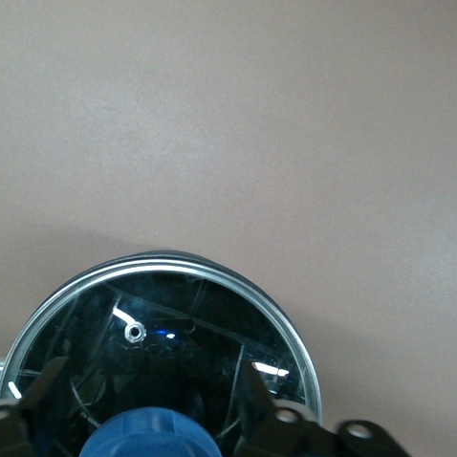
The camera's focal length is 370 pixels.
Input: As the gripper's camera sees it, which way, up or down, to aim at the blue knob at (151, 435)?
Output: Down
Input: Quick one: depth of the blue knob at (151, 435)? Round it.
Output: Around 14 centimetres
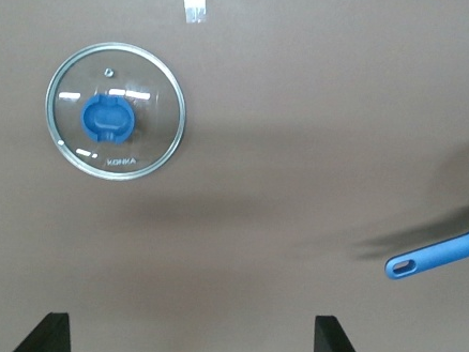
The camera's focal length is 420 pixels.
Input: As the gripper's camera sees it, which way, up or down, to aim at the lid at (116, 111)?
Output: Up
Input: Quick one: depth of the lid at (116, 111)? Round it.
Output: Around 47 centimetres
